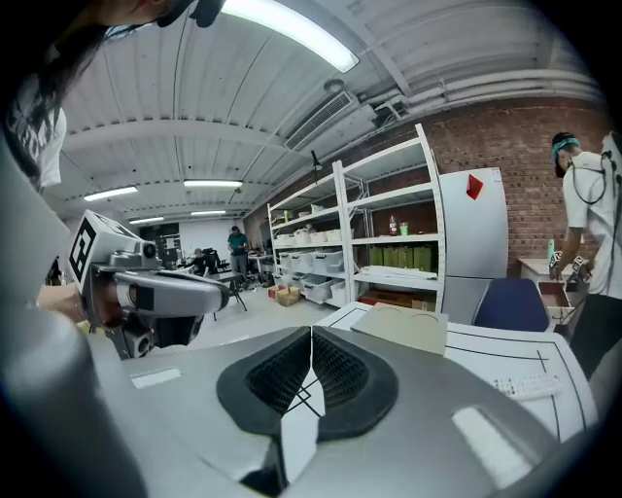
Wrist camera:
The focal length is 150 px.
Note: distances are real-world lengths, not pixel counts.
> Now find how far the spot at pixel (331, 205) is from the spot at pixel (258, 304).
Roughly 2.29 m
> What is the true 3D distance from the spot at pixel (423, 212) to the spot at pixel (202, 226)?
Roughly 7.34 m
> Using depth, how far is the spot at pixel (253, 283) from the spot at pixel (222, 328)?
Roughly 2.17 m
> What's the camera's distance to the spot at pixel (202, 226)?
Roughly 5.54 m
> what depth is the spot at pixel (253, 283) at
Roughly 3.95 m
